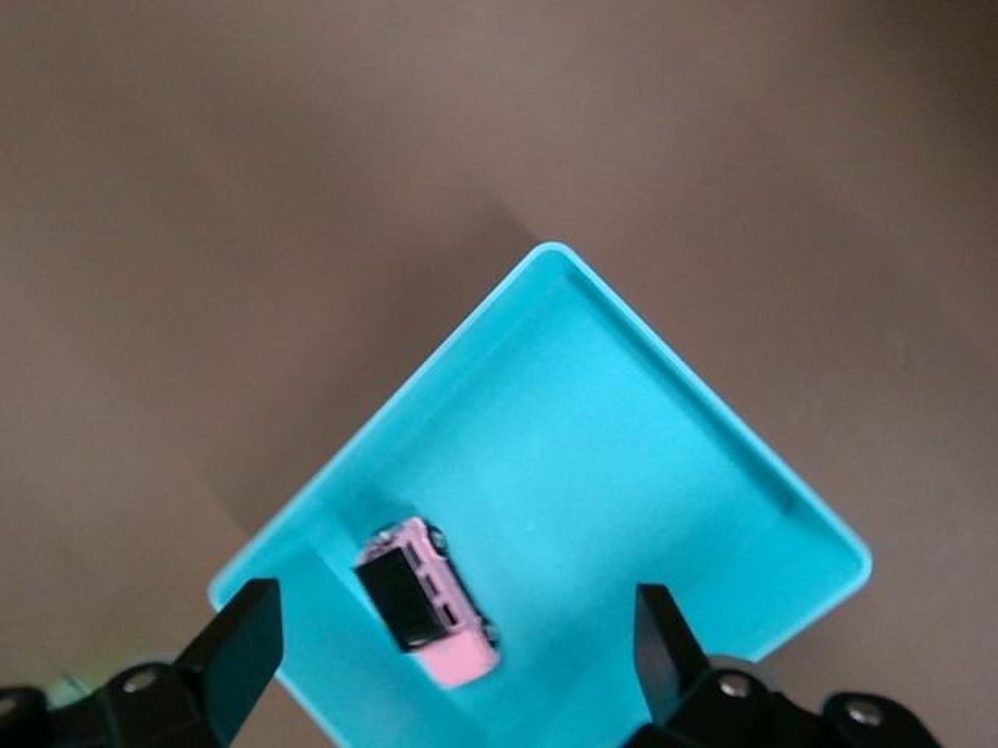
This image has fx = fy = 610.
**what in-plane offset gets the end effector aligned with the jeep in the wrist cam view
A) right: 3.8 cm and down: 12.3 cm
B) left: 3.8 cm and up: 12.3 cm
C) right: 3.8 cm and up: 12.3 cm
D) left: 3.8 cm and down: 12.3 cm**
D) left: 3.8 cm and down: 12.3 cm

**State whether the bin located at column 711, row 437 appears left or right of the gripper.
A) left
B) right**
B) right

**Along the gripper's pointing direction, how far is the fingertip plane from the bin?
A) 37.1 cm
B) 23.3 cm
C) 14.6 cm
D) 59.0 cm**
B) 23.3 cm

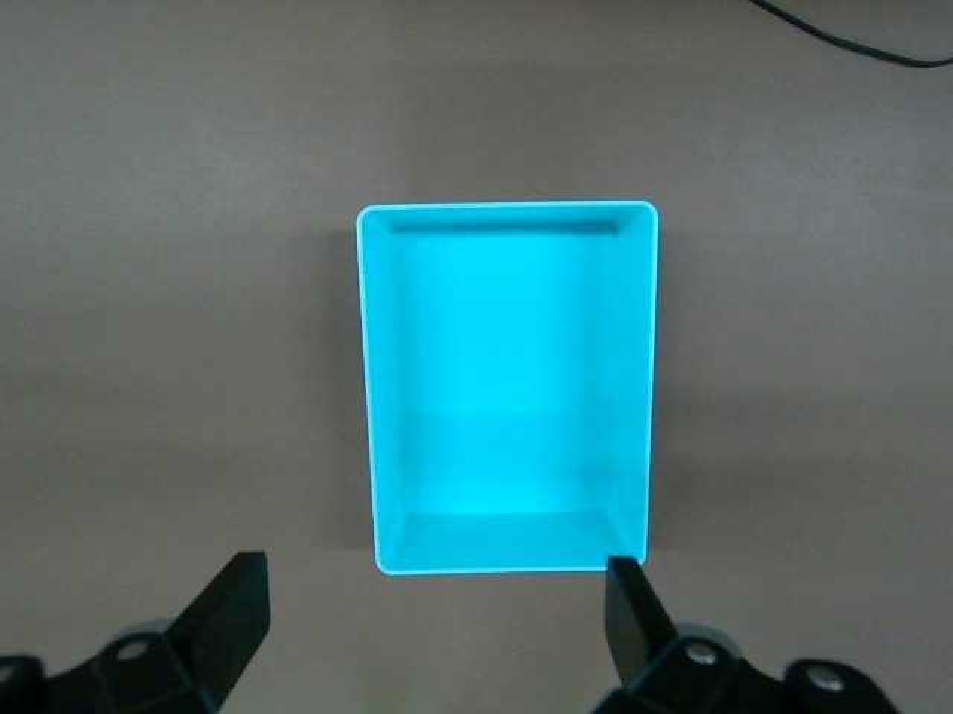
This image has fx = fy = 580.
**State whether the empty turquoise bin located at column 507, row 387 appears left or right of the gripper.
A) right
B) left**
A) right

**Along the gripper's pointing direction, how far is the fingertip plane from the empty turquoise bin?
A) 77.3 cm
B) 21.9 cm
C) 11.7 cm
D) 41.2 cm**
D) 41.2 cm

